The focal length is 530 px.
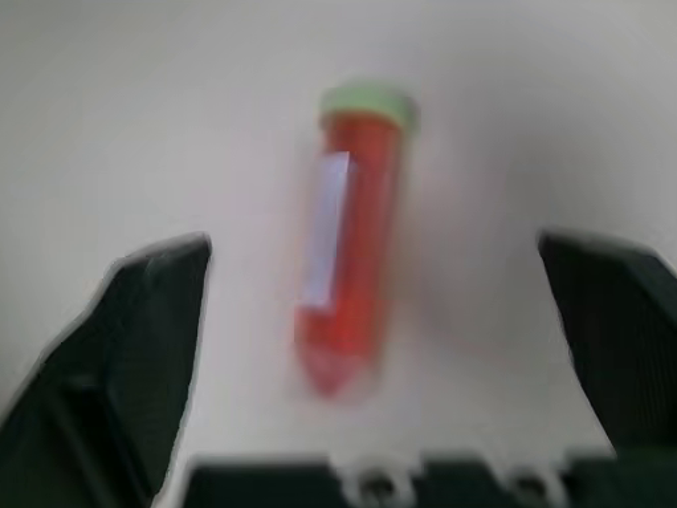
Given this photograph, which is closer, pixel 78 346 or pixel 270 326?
pixel 78 346

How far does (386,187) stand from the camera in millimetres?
195

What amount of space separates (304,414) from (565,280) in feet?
0.376

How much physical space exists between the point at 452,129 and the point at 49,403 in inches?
7.06

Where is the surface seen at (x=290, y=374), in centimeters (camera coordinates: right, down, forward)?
(-1.7, 4.2, 18.5)

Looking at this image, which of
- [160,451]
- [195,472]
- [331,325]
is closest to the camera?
[195,472]

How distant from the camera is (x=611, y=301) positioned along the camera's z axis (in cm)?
7.9

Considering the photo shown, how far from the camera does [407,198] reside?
20.0 centimetres

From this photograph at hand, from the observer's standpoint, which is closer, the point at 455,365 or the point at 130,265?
the point at 130,265

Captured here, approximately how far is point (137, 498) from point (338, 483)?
3.4 cm

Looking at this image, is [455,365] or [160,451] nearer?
[160,451]

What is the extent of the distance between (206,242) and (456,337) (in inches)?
4.50

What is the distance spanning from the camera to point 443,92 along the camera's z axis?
8.25 inches

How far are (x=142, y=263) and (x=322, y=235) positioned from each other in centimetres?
10.8

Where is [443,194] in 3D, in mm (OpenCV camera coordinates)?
(40, -23, 200)

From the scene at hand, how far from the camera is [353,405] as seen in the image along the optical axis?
0.184m

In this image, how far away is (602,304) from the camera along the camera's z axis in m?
0.081

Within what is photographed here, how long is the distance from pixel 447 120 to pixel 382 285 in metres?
0.072

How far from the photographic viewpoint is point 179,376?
0.082 m

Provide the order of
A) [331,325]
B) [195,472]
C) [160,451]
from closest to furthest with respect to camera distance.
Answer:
[195,472] < [160,451] < [331,325]

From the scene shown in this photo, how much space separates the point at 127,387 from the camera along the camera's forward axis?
0.214 ft

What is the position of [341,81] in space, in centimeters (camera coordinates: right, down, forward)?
(0.1, -7.0, 21.2)

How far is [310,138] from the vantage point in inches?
8.12
